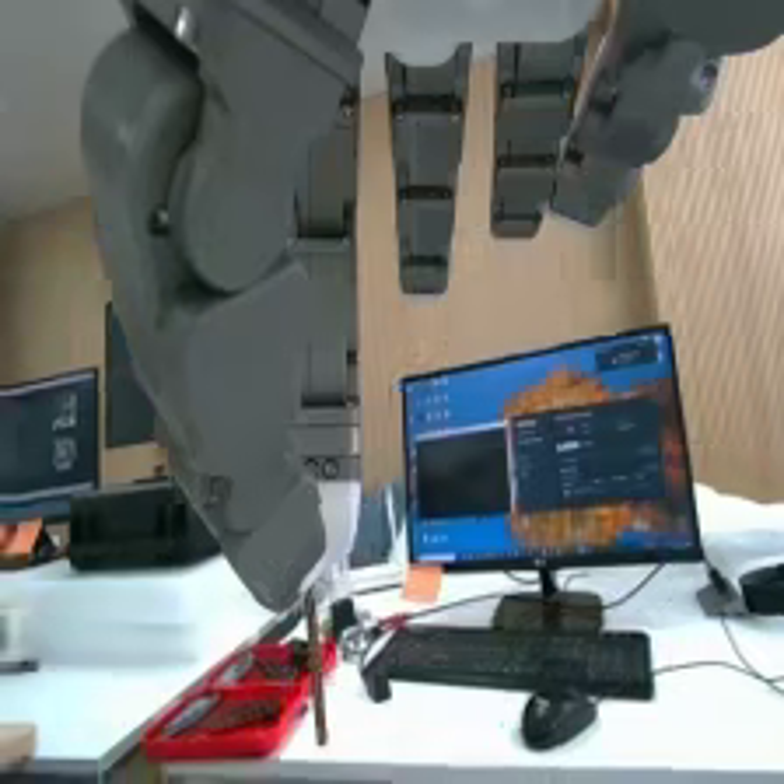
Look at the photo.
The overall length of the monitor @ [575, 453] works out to 52.2 centimeters.
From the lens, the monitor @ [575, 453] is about 90.8 centimeters away.
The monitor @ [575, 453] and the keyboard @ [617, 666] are 30.7 centimeters apart.
